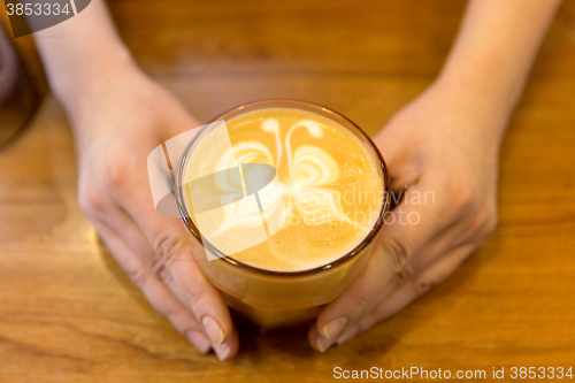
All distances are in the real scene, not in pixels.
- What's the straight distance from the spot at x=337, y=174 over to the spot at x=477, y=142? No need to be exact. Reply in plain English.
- Somewhere around 4 inches.
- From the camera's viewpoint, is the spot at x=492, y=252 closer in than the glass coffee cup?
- no
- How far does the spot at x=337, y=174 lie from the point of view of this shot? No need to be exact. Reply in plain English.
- About 11 inches from the camera.
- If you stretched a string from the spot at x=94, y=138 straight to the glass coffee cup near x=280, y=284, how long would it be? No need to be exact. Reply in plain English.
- I'd say 6 inches.
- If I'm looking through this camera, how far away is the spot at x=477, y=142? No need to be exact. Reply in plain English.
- About 12 inches from the camera.
